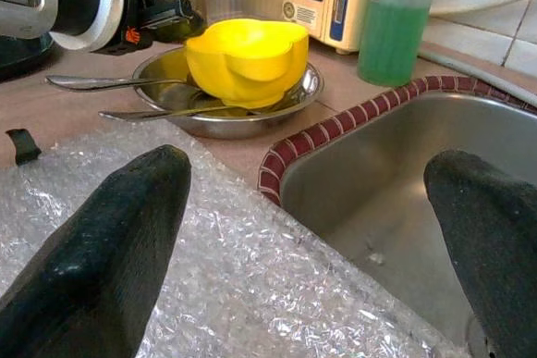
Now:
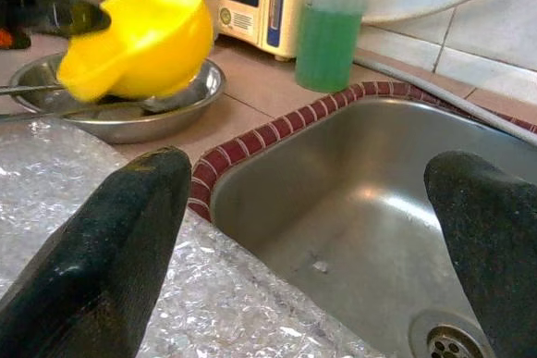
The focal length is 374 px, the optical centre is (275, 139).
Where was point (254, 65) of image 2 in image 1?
[316, 58]
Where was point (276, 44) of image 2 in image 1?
[339, 38]
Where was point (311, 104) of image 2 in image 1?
[373, 99]
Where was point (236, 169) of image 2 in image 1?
[302, 161]
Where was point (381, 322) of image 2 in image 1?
[437, 317]
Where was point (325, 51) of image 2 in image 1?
[390, 45]
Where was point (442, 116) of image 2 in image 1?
[510, 112]
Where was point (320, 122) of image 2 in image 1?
[382, 116]
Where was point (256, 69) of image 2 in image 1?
[318, 63]
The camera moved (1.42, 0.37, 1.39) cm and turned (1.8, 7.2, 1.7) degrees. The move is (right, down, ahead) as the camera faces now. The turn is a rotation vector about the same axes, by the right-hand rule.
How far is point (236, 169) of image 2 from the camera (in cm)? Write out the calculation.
Same point in image 1: (302, 161)
Lens distortion: small
Without the rotation = (302, 161) rotated by (-1.8, -7.2, -1.7) degrees = (256, 173)
Parallax in x = 256 - 236 = 20 px
Pixels from centre = 256 - 275 = -19 px
Depth = (focal length * move right - pixels from centre * move ahead) / parallax = (374 * 1.42 - (-19) * 1.39) / 20 = (531.08 - (-26.41)) / 20 = 557.49 / 20 = 27.9 cm
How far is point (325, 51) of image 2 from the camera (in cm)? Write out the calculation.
Same point in image 1: (390, 45)
Lens distortion: small
Without the rotation = (390, 45) rotated by (-1.8, -7.2, -1.7) degrees = (337, 57)
Parallax in x = 337 - 325 = 12 px
Pixels from centre = 337 - 275 = 62 px
Depth = (focal length * move right - pixels from centre * move ahead) / parallax = (374 * 1.42 - 62 * 1.39) / 12 = (531.08 - 86.18) / 12 = 444.9 / 12 = 37.1 cm
